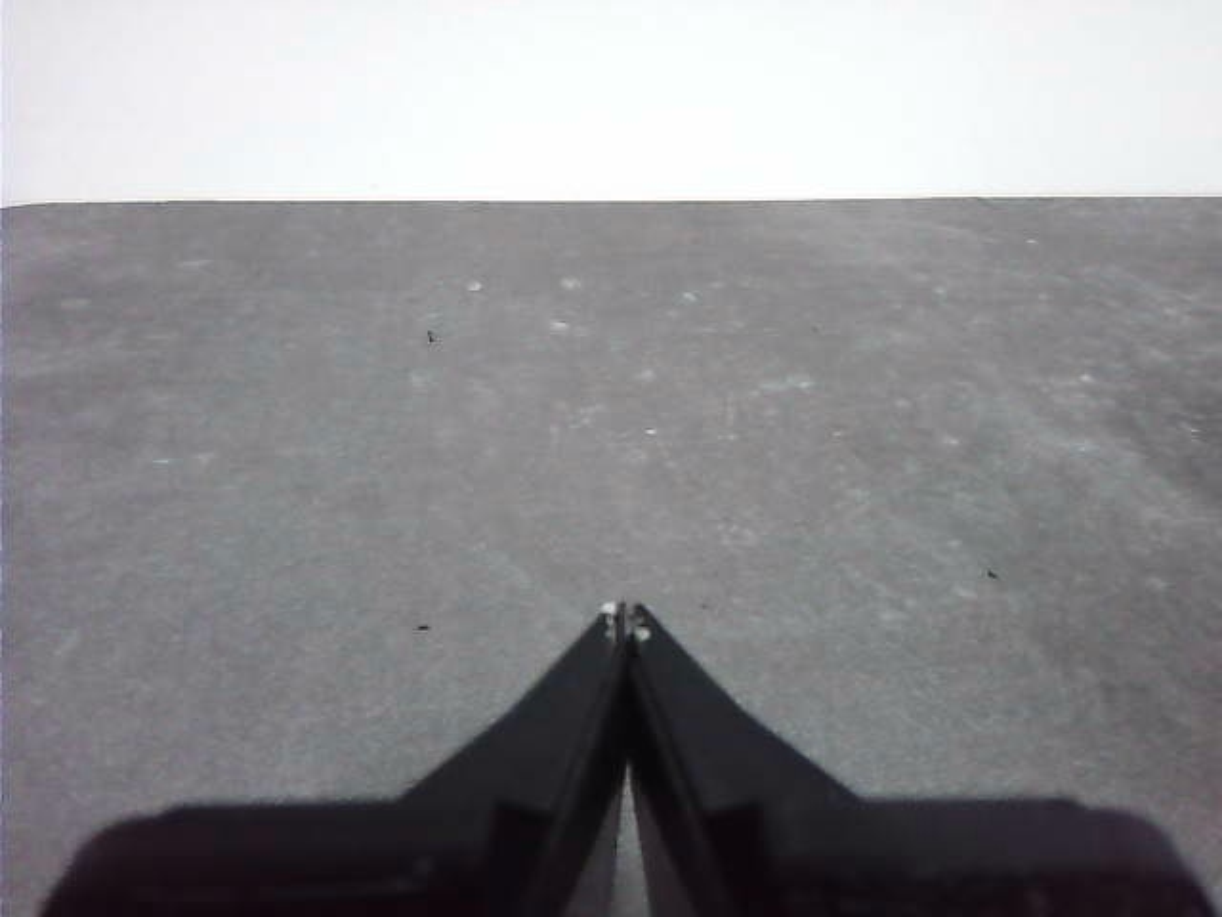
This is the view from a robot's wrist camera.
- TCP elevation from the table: 12 centimetres.
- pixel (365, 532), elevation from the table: 0 centimetres.
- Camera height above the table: 22 centimetres.
